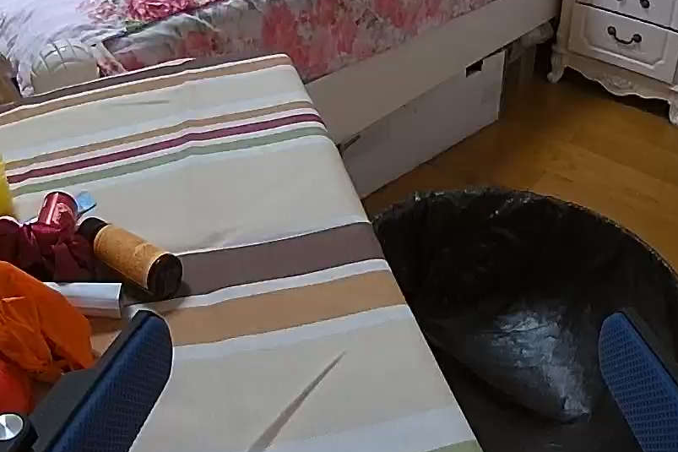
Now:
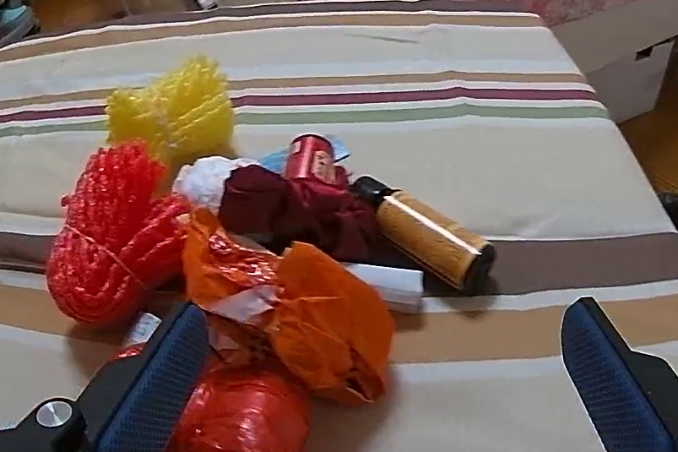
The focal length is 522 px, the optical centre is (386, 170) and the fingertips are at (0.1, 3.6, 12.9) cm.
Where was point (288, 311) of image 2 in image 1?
out of view
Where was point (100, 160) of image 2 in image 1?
out of view
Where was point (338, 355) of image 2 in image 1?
[34, 341]
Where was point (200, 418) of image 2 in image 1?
out of view
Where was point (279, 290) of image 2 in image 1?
out of view
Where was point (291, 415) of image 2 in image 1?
[12, 389]
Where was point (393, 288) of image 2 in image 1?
[92, 297]
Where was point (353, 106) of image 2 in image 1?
[106, 165]
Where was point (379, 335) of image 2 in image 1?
[74, 331]
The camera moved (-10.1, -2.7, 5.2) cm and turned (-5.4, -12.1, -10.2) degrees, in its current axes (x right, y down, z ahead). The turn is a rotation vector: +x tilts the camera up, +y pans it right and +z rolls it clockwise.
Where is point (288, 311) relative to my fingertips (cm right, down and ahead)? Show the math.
In image 1: out of view, so can't triangulate
Estimated depth ≈ 15.0 cm
Right of the camera ≈ -2.9 cm
Down from the camera ≈ 4.2 cm
From the fingertips = (right, down, depth) − fingertips = (-2.9, 4.2, 15.0) − (0.1, 3.6, 12.9) = (-3.0, 0.6, 2.1) cm
Between the fingers? no
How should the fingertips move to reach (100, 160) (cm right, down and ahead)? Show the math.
In image 1: out of view, so can't triangulate
Estimated depth ≈ 19.3 cm
Right of the camera ≈ -11.8 cm
Down from the camera ≈ -0.4 cm
From the fingertips = (right, down, depth) − fingertips = (-11.8, -0.4, 19.3) − (0.1, 3.6, 12.9) = (-11.9, -4.0, 6.4) cm
Between the fingers? no
